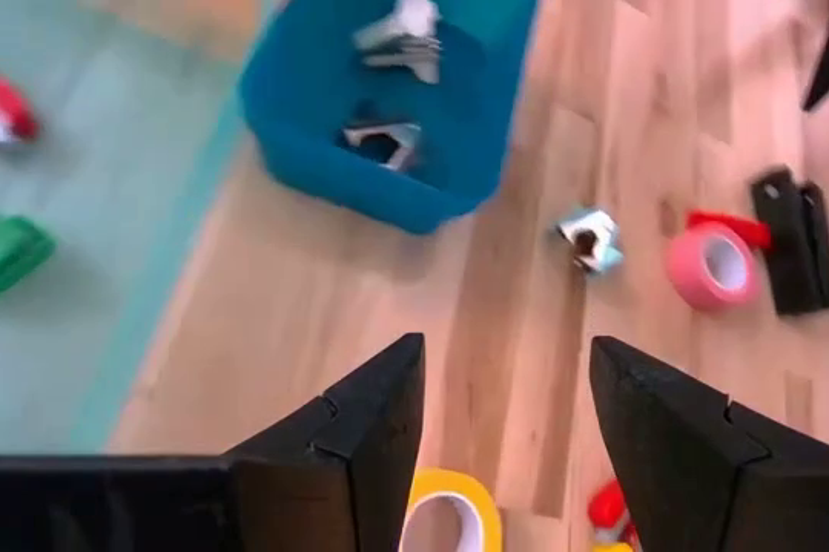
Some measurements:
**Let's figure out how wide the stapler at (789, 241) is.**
Around 1.9 inches, I'd say.

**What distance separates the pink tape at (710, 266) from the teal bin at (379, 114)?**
About 10.1 inches, straight-line.

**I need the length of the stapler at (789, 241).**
close to 4.8 inches

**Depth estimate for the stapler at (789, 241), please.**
Depth: 15.6 inches.

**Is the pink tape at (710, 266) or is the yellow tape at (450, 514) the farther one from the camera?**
Probably the pink tape.

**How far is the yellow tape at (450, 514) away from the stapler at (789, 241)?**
roughly 13.3 inches

